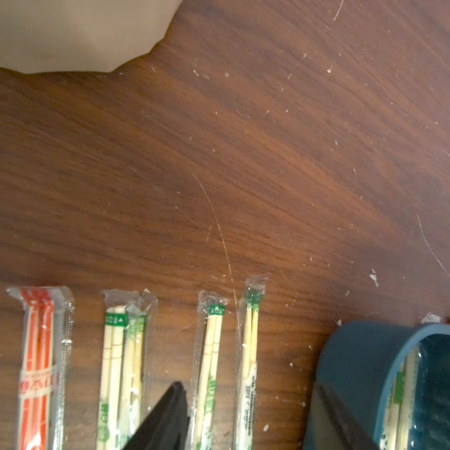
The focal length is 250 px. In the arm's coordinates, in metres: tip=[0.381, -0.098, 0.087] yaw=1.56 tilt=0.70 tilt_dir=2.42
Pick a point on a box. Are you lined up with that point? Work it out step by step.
Box: at (355, 358)
Where the gripper would land if lowered vertically: (194, 336)
Offset right in the image ≈ 0.090 m
Offset up in the image ≈ -0.016 m
Image right, in the arm's axes = (cos(yaw), sin(yaw)) = (cos(1.56), sin(1.56)) = (0.011, 1.000)
Image up, in the arm's axes = (-sin(yaw), cos(yaw)) = (-1.000, 0.011)
Move = offset right × image right + offset up × image up = 0.090 × (0.011, 1.000) + (-0.016) × (-1.000, 0.011) = (0.017, 0.090) m
Target = tip + move = (0.381, -0.098) + (0.017, 0.090) = (0.398, -0.008) m
Length of the move = √(0.017² + 0.090²) = 0.092 m
Lined up (within 0.02 m)? 0.092 ≥ 0.02, so no
